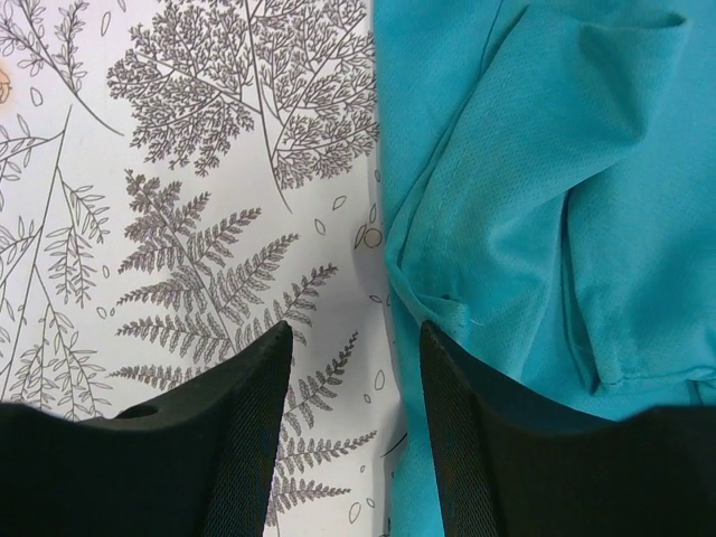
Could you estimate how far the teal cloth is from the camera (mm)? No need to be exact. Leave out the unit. 141
